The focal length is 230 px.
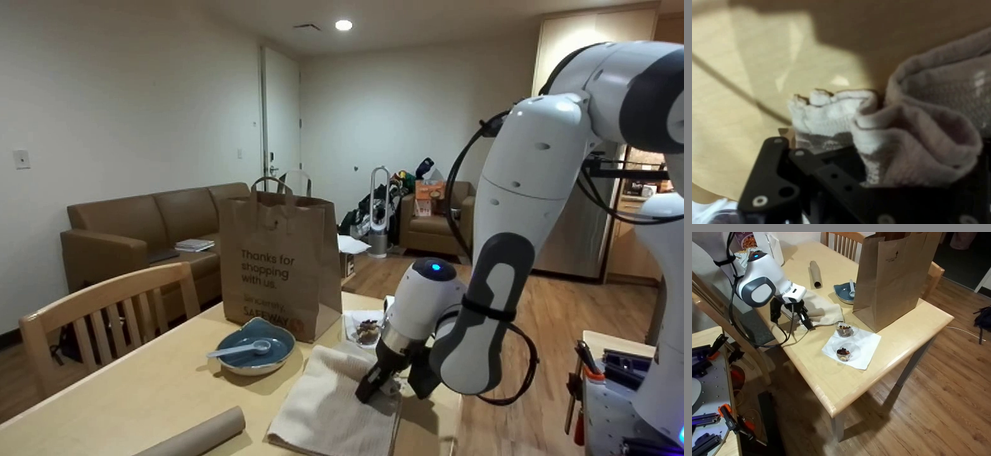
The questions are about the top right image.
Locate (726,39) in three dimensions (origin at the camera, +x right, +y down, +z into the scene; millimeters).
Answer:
(-55, -35, 109)

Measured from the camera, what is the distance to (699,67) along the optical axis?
4.70 inches

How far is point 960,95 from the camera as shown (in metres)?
0.12

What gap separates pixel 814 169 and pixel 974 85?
0.286 feet

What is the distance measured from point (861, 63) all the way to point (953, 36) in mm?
42

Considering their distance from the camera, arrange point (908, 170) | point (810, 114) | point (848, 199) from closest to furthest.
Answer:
point (848, 199) → point (908, 170) → point (810, 114)

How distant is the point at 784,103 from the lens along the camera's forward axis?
13.5 cm

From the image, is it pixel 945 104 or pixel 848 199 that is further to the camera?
pixel 945 104

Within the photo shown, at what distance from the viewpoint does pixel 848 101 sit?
12.7 centimetres

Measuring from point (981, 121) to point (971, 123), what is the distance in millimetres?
14

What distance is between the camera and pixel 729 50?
11.3 centimetres

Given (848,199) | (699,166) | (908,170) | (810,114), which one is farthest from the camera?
(699,166)

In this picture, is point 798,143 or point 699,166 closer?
point 798,143

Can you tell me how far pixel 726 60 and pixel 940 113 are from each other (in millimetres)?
112

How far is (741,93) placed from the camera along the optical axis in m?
0.13

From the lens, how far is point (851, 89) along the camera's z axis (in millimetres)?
127

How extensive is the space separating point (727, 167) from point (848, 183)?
0.433ft

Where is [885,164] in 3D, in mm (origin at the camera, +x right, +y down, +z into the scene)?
(23, 28, 124)

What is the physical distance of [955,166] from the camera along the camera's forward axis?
106 millimetres

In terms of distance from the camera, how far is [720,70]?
0.12 metres

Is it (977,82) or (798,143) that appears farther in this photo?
(798,143)

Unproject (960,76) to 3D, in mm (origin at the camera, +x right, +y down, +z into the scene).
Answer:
(57, -17, 116)
